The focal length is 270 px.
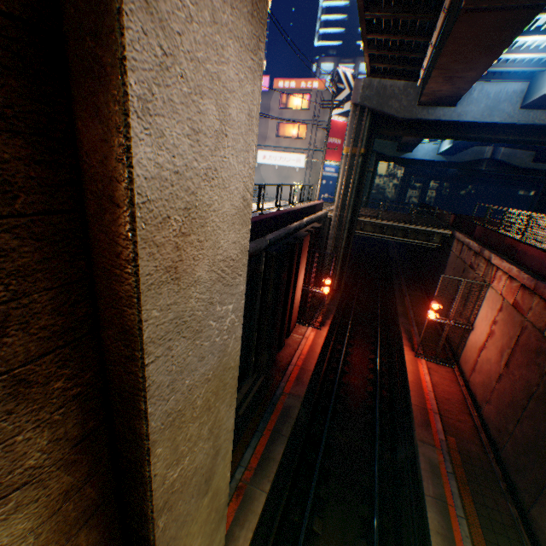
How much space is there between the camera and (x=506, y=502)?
8531mm

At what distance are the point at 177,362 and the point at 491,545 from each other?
10839 millimetres

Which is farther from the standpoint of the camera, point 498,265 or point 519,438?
point 498,265

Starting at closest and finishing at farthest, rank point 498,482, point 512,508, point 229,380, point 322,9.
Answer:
point 229,380
point 512,508
point 498,482
point 322,9

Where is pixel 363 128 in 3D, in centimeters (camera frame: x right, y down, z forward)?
(632, -1006, 1900)

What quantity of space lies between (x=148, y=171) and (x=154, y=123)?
0.82 ft

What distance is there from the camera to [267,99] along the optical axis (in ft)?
104

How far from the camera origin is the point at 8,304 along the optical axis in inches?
53.2

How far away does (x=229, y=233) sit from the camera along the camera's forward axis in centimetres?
250

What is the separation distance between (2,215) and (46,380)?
97 centimetres

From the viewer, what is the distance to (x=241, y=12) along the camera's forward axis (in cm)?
196

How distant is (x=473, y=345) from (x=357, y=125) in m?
15.6

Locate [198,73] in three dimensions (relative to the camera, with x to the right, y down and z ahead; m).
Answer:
(-0.46, -1.23, 1.68)

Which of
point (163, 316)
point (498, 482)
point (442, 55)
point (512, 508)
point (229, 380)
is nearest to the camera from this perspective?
point (163, 316)

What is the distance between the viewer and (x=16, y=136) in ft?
4.04

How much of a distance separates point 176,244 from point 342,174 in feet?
68.9

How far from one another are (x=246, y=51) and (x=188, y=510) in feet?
14.7

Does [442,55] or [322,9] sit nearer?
[442,55]

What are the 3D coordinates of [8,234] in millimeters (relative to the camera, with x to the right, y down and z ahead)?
(-1245, -183, 1287)

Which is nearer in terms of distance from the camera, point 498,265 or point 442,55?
point 442,55

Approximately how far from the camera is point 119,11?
3.90 feet

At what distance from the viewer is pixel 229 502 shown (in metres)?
7.70

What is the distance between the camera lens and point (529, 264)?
35.5 ft
